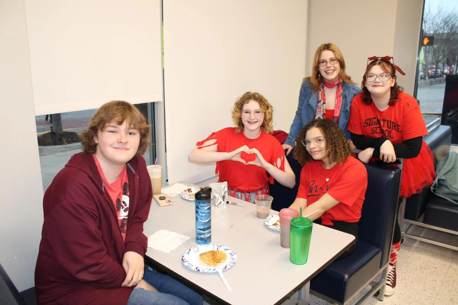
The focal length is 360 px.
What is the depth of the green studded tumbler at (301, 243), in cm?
140.7
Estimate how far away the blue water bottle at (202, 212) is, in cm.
153.4
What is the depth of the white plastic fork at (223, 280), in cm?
131.6
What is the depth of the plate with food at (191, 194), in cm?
215.6
